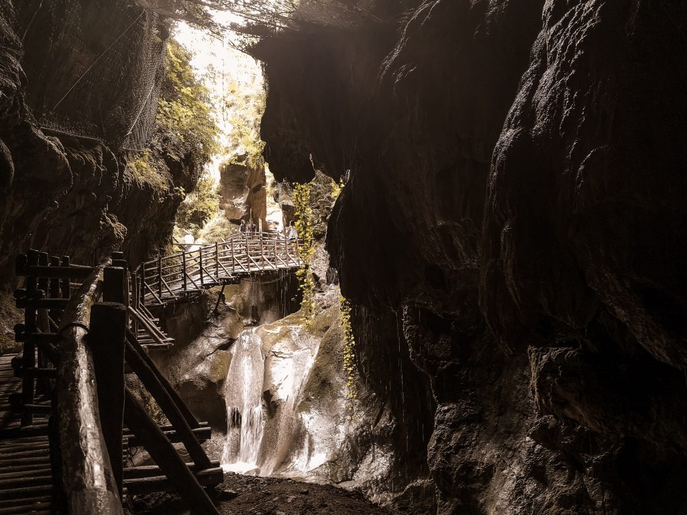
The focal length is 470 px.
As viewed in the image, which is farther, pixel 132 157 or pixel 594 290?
pixel 132 157

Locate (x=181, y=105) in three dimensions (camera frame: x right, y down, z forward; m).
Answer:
(-5.35, -5.01, 15.66)

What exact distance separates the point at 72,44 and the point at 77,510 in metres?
9.54

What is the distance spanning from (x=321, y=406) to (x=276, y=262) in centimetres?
1092

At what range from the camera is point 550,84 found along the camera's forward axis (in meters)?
3.61

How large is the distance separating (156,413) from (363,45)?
11.4 m

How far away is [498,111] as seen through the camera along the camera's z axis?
16.0 feet

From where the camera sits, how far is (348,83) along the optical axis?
27.2ft

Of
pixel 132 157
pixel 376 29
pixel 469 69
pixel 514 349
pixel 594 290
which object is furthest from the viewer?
pixel 132 157

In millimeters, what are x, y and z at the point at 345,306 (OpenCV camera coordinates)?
(53, 1090, 10641)

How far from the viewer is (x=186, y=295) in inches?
643

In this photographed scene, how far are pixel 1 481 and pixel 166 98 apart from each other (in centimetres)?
1422

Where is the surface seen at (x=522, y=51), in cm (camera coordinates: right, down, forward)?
(178, -204, 472)

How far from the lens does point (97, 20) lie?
336 inches

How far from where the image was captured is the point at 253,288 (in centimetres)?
2267

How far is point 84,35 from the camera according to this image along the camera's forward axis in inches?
340

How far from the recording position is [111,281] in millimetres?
3979

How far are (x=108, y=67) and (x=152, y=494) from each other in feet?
25.2

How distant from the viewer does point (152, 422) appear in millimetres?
3504

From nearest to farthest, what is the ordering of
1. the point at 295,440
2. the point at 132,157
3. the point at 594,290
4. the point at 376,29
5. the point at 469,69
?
the point at 594,290
the point at 469,69
the point at 376,29
the point at 295,440
the point at 132,157

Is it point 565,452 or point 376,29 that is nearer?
point 565,452

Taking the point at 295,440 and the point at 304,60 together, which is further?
the point at 295,440

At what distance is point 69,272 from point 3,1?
4.94 meters
